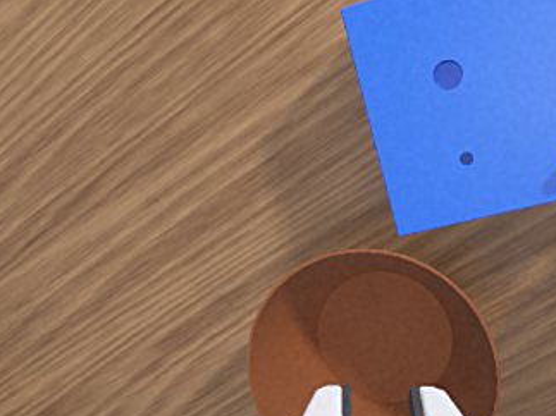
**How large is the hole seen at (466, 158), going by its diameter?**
0.2 in

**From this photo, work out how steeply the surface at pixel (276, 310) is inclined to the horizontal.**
72°

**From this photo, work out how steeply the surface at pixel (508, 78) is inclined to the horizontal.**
0°

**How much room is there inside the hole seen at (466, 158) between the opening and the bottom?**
0.4 in

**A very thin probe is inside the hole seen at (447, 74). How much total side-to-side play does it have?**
0.4 in

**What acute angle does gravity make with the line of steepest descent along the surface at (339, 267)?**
23°

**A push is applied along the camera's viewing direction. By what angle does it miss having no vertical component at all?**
71°

